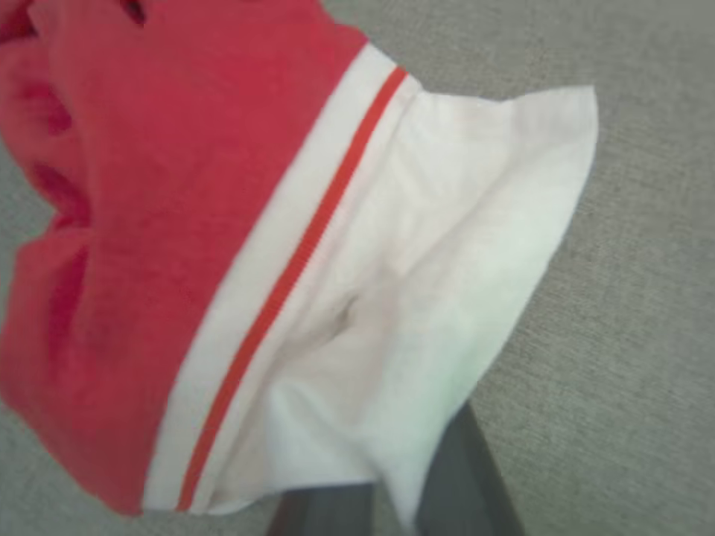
(1) What depth would a depth sensor at the camera report for point column 605, row 112?
[a] 13.5 cm
[b] 7.2 cm
Solution: a
(2) Distance of point column 626, row 414 from the lens?
[a] 10.6 cm
[b] 1.8 cm
[c] 5.8 cm
[d] 3.2 cm
Solution: a
(3) Distance of point column 592, row 52 relative to point column 463, row 71?
[a] 2.6 cm
[b] 5.6 cm
Solution: b
